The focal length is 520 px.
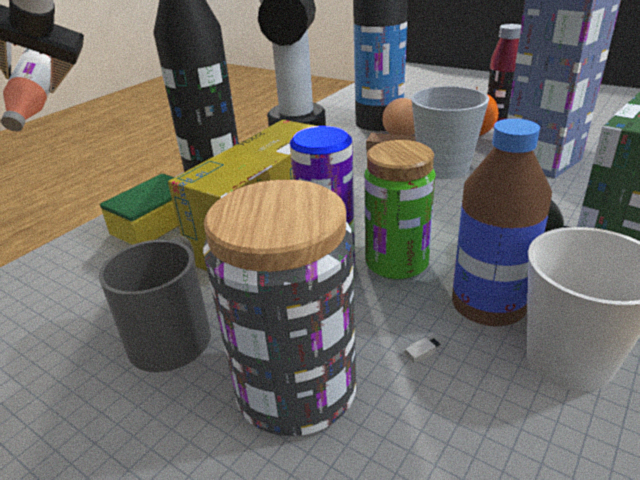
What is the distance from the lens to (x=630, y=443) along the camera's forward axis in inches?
12.88

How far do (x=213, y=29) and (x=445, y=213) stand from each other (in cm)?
32.8

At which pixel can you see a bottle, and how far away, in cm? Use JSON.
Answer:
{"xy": [500, 227], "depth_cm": 37.1}

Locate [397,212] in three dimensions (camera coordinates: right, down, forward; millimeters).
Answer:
(65, -23, 434)

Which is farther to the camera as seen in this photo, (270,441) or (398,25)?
(398,25)

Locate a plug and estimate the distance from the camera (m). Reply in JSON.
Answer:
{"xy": [421, 349], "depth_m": 0.394}

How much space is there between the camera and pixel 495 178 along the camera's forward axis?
36.5cm

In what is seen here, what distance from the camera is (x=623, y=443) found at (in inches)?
12.89

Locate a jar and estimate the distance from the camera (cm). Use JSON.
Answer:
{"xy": [285, 302], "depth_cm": 27.6}

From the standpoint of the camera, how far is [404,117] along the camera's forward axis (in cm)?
72.0

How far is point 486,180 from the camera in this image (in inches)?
14.56

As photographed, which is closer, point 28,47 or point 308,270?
point 308,270

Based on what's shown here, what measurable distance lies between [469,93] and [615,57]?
0.415 meters

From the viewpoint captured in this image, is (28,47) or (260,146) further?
(28,47)

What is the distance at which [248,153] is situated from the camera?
511 mm

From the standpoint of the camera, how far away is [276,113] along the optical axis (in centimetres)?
77.7

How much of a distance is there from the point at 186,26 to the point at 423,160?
31.1 cm

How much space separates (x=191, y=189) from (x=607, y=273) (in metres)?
0.339

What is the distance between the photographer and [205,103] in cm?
59.7

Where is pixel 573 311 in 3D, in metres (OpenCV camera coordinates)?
(0.157, 0.044, 0.320)
